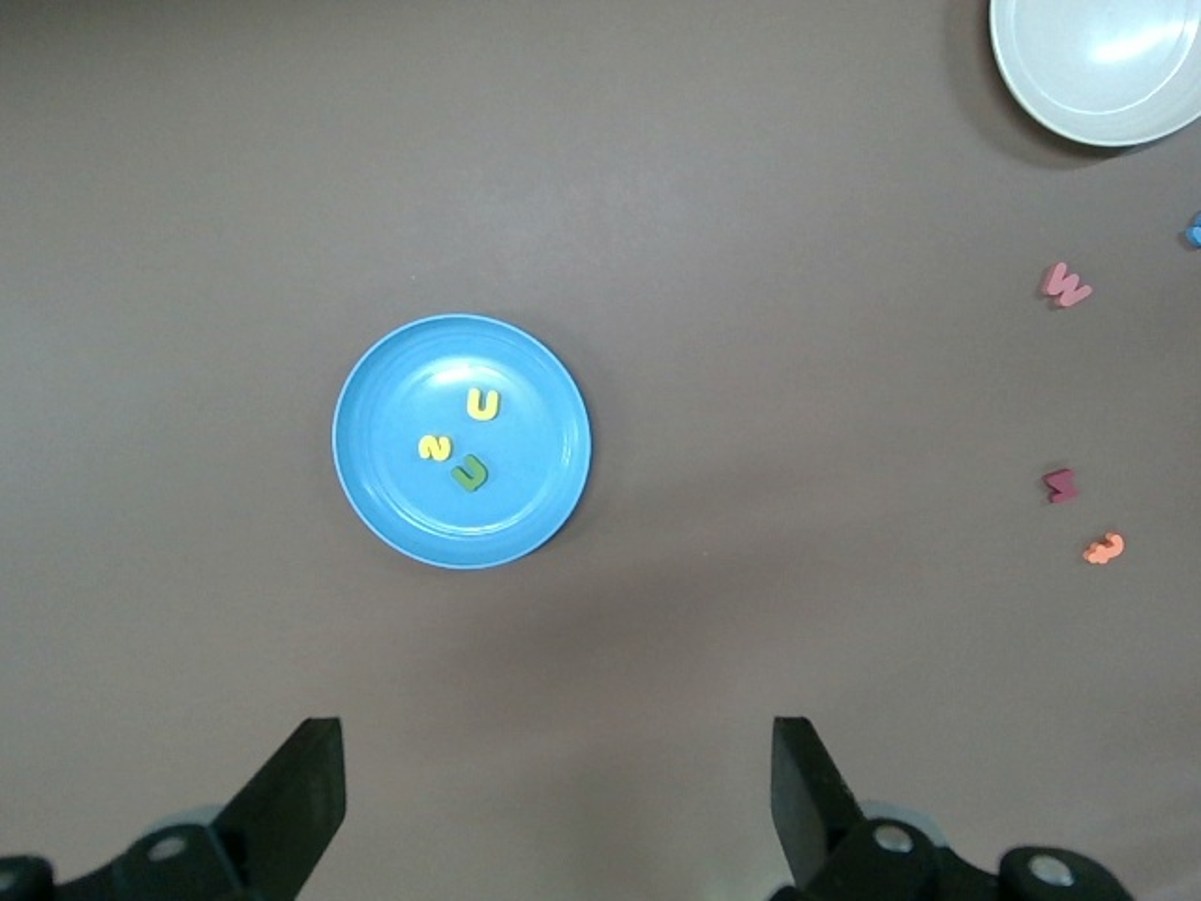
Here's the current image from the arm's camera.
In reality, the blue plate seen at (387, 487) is 0.20 m wide.
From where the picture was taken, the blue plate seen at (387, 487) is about 0.58 m away.
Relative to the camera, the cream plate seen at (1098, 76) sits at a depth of 0.54 m.
